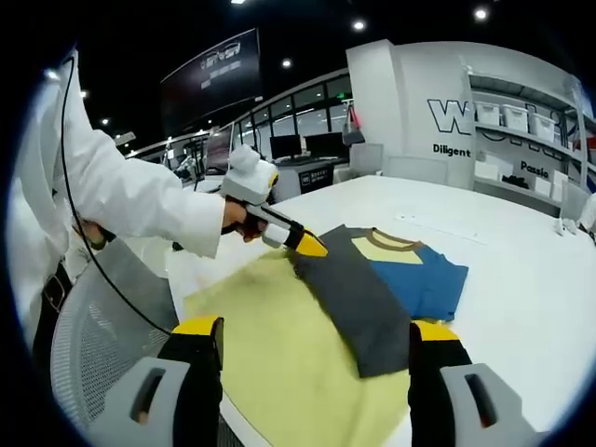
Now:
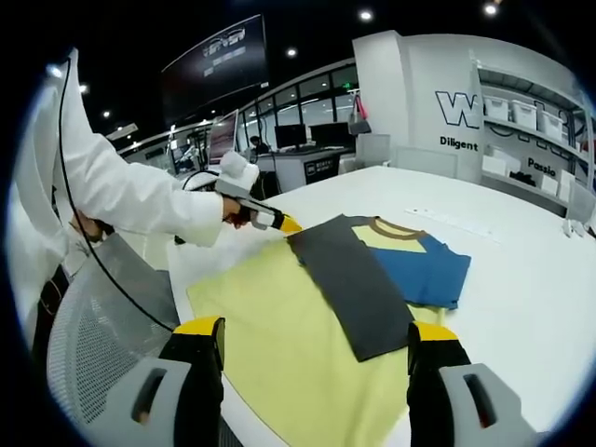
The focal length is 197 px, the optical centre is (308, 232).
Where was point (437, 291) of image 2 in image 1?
[434, 303]
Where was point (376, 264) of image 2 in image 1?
[374, 275]
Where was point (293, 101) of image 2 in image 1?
[289, 112]
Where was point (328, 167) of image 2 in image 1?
[322, 177]
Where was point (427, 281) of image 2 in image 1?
[424, 290]
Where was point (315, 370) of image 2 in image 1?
[317, 380]
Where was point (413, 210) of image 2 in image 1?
[406, 218]
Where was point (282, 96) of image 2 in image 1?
[278, 106]
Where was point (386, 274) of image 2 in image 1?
[384, 284]
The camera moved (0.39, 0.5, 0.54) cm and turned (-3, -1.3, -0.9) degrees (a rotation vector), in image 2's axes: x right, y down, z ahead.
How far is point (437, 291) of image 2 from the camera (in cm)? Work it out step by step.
Same point in image 1: (434, 303)
Lens distortion: too large to triangulate
Depth by eye: about 23.2 cm
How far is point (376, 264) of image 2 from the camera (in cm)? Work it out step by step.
Same point in image 1: (374, 275)
Lens distortion: small
Without the rotation = (374, 275) rotated by (3, 1.3, 0.9) degrees = (378, 266)
Parallax in x = 378 - 376 = 2 px, too small to triangulate
Depth by eye: about 30.7 cm
